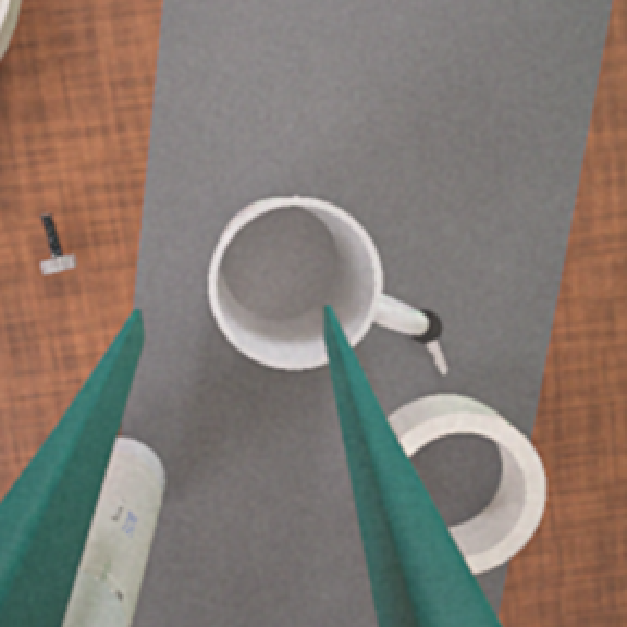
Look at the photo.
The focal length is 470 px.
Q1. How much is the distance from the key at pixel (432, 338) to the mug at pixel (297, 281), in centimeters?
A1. Just about 8.8 centimetres.

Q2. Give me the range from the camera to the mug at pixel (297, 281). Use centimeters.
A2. I'd say 27.7 centimetres.

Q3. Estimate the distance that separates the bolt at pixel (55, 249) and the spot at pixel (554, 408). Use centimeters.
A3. Best guess: 31.3 centimetres.

